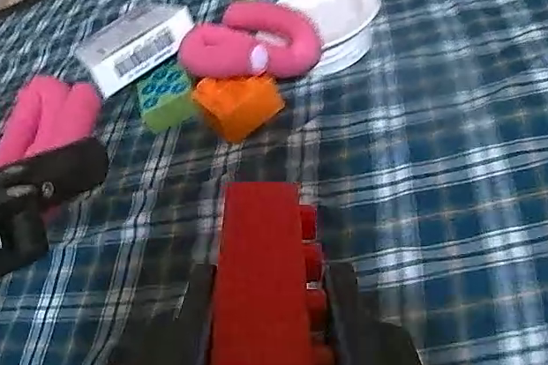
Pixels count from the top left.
Side to side, the width of the orange block near column 237, row 105 is about 3.7 cm.
